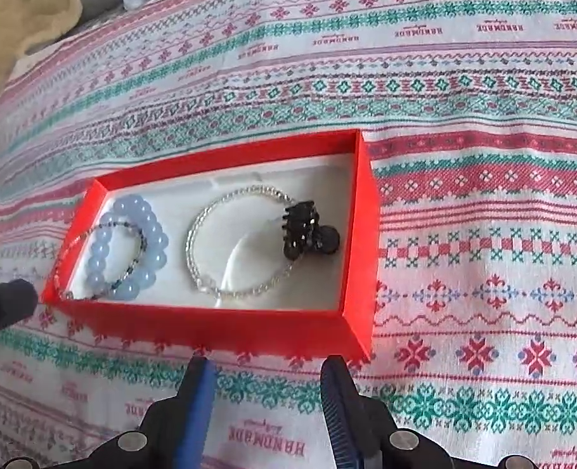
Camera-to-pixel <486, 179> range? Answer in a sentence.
The distance from the camera to pixel <486, 179> is 7 inches.
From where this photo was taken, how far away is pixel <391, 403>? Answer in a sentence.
The depth of pixel <391, 403> is 6 inches.
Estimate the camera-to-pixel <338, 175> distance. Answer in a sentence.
The distance between the lens and pixel <338, 175> is 7 inches.
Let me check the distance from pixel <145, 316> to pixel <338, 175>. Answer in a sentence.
The vector from pixel <145, 316> to pixel <338, 175> has a length of 4 inches.
